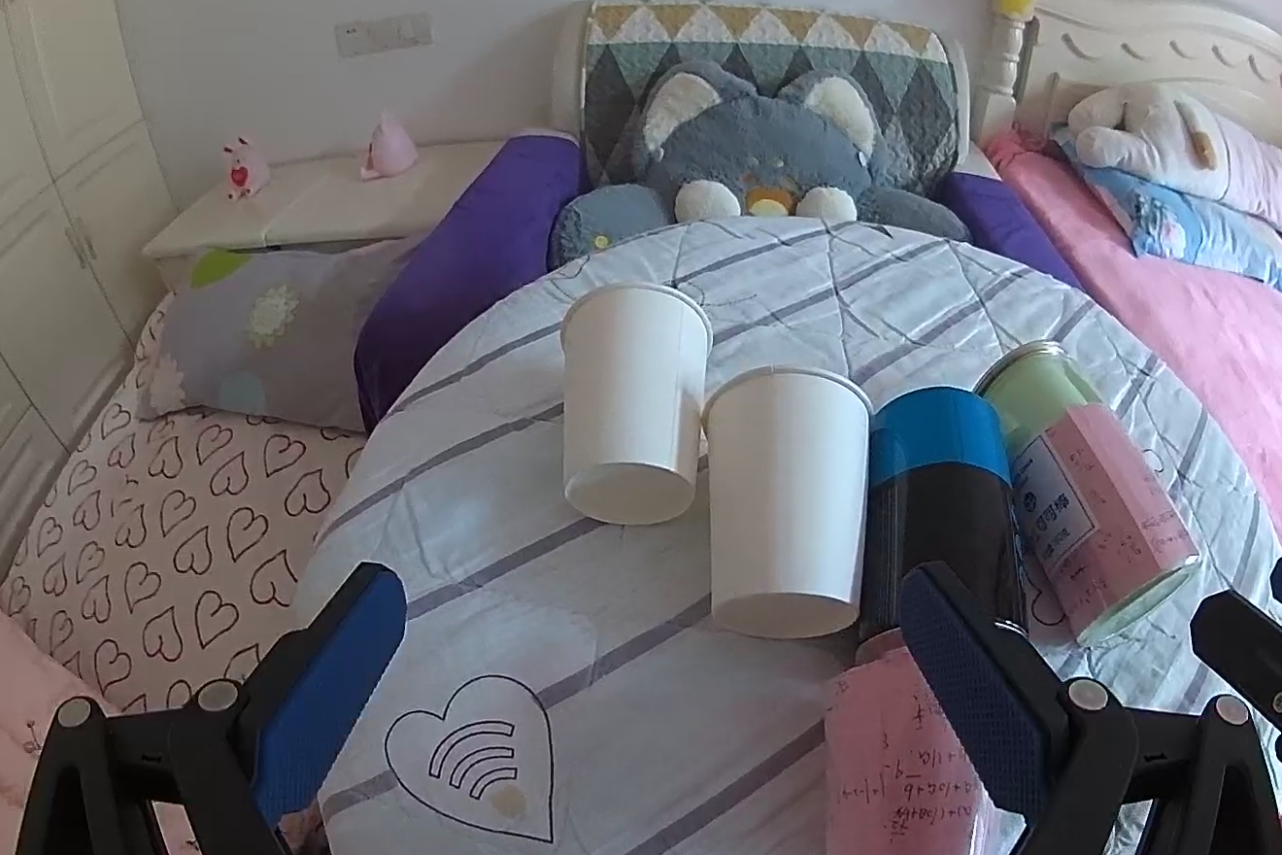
Query: The white paper cup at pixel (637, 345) is where the grey plush toy needs to go. Does it have to move closer to the camera or farther from the camera?
Result: Closer.
Query: Is the width of the white paper cup under 0.032 m?
Result: No.
Query: Picture-wise, does getting the white paper cup to the grey plush toy require moving it down or up?
Result: Up.
